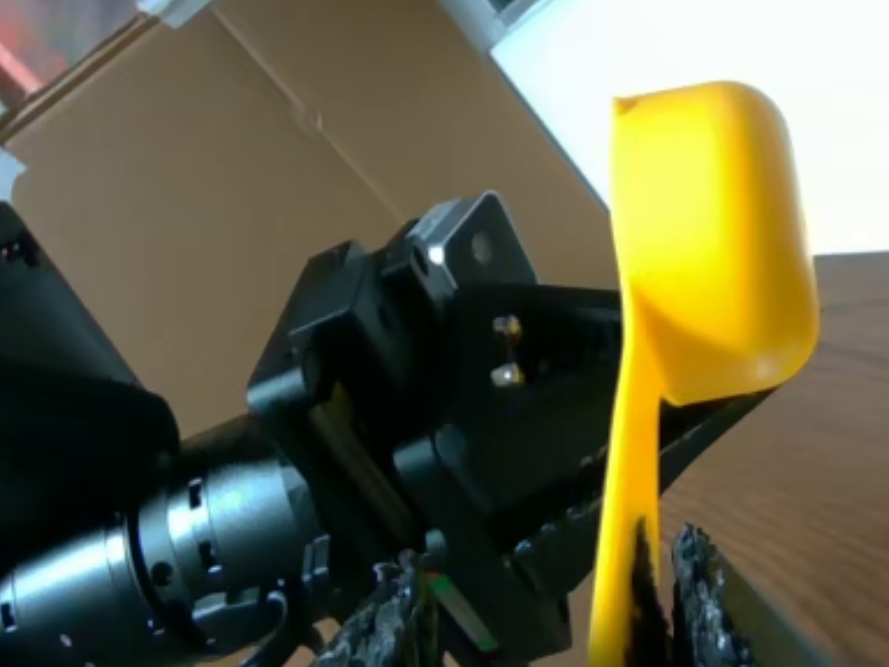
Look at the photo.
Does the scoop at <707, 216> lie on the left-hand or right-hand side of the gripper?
right
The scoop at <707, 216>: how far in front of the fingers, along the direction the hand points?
3.3 cm
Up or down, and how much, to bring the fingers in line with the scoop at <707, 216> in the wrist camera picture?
4.4 cm up
